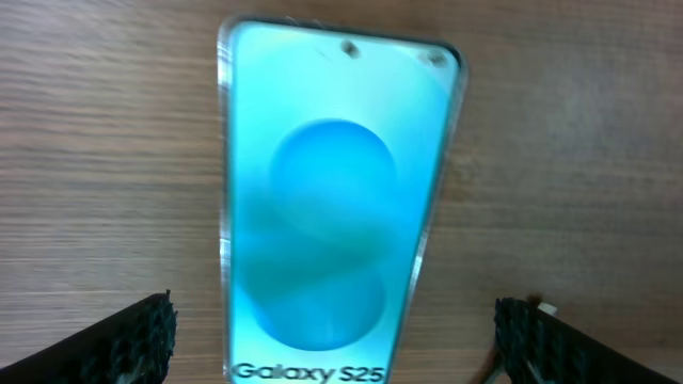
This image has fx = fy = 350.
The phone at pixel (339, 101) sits sixty-two millimetres from the gripper's fingertips.
